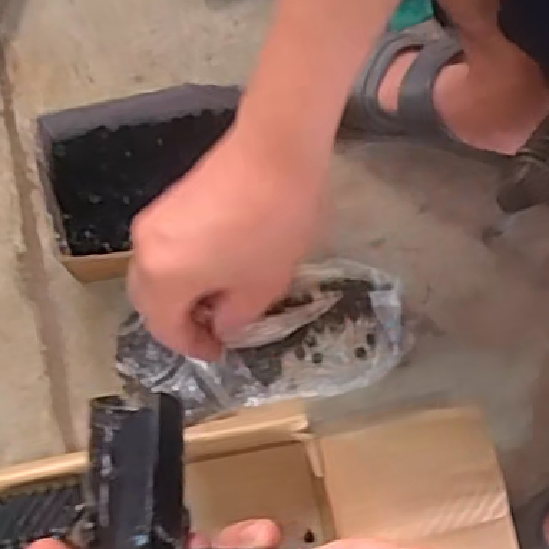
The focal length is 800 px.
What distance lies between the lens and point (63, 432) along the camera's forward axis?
71.4 cm

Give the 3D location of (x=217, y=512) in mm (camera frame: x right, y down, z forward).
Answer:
(-48, 201, 683)

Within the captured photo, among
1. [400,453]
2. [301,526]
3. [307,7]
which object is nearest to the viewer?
[307,7]

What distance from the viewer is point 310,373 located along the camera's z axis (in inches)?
28.71

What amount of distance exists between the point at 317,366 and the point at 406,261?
129mm

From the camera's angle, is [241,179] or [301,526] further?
[301,526]

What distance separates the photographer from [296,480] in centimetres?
69.7

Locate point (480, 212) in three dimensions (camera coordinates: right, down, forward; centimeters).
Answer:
(20.1, -6.0, 76.9)

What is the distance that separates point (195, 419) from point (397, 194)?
28.2cm

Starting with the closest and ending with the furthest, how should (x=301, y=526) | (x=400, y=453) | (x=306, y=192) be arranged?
(x=306, y=192) → (x=400, y=453) → (x=301, y=526)

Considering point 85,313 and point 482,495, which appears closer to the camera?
point 482,495

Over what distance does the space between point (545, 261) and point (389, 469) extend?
11.45 inches

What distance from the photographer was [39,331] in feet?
2.43

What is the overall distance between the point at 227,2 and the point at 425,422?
1.522 ft

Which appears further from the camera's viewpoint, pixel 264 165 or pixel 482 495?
pixel 482 495

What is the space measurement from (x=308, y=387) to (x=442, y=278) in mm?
163

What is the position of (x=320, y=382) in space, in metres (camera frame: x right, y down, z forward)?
(0.041, 0.097, 0.721)

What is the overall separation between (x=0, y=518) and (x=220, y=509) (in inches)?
7.05

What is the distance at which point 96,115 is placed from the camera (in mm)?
705

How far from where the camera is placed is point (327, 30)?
360mm

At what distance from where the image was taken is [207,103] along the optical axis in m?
0.73

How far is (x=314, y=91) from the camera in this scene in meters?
0.37

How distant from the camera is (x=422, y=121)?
2.413ft
